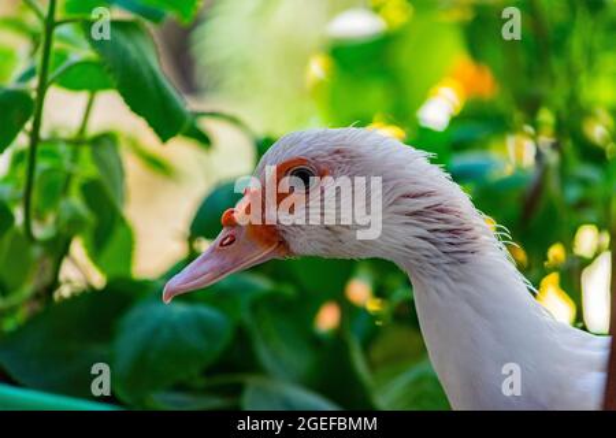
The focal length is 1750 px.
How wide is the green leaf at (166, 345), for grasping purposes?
0.049 meters.
